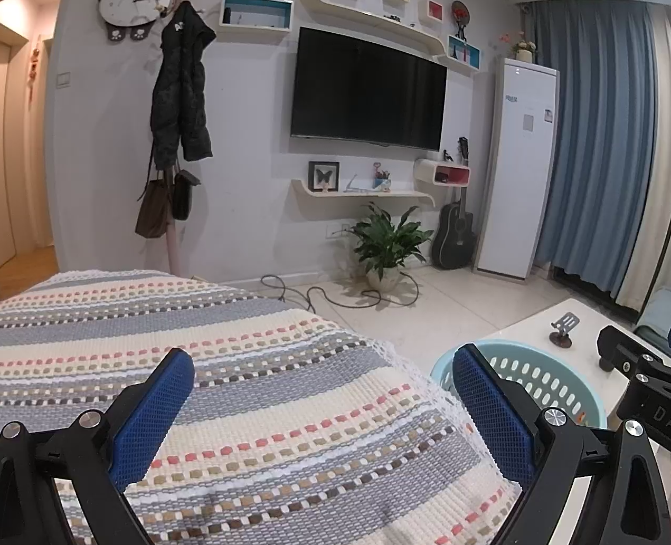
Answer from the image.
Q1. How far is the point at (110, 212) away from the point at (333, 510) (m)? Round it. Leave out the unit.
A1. 1.70

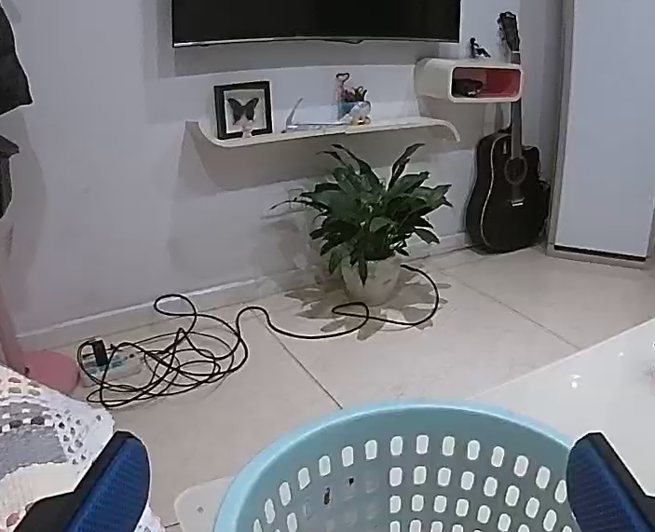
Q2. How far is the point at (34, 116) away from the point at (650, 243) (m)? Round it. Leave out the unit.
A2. 2.37

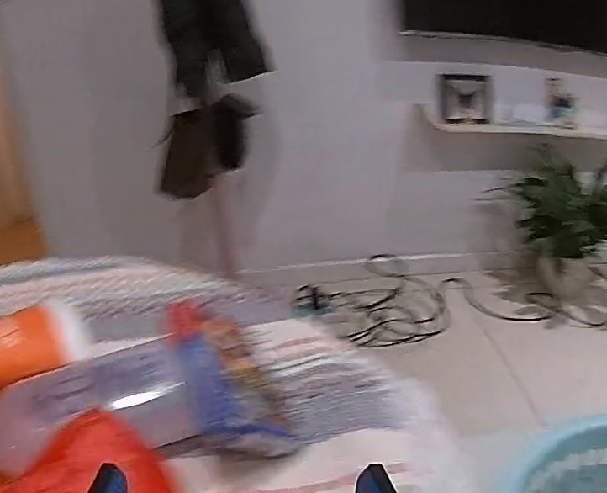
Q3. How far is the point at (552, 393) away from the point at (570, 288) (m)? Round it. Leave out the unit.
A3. 0.54

